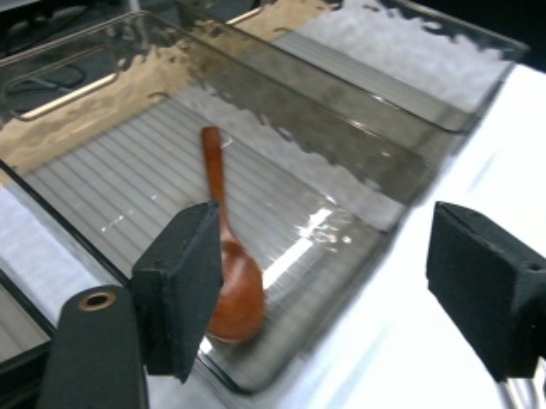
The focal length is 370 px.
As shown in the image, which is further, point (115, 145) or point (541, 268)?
point (115, 145)

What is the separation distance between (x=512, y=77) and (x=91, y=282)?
0.443m

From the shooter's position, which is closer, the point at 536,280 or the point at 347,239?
the point at 536,280

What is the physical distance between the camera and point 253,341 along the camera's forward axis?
212mm

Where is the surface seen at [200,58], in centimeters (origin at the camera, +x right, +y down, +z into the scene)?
(-5.6, -11.4, 29.2)

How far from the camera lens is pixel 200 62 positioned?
0.964ft

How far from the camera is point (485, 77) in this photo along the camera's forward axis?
31.6 cm

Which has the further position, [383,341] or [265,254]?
[265,254]

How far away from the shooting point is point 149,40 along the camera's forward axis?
1.024 ft

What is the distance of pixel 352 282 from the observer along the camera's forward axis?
214 mm

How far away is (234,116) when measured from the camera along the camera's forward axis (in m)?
0.303

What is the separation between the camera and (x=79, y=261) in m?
0.241

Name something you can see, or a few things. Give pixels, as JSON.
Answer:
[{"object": "brown wooden spoon", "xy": [224, 230]}]

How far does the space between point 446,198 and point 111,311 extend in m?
0.271

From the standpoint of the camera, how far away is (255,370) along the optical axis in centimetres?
20.3

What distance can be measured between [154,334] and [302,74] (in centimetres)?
22.5

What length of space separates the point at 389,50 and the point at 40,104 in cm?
31.5

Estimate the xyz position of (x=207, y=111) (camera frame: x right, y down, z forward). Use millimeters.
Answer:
(-57, -82, 329)
